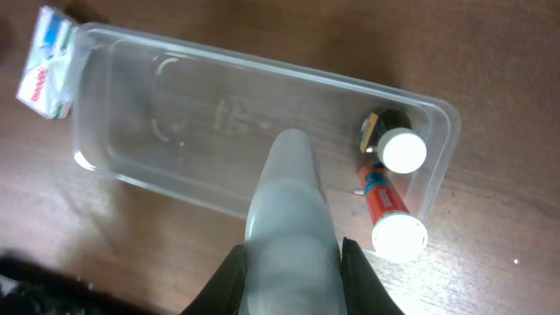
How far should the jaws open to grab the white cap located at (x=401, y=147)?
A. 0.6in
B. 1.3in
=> B. 1.3in
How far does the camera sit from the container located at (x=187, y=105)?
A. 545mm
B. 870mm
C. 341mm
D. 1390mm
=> C. 341mm
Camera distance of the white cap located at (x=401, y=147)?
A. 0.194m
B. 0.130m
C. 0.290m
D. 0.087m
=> A. 0.194m
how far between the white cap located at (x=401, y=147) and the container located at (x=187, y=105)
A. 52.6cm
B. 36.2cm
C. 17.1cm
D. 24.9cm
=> D. 24.9cm
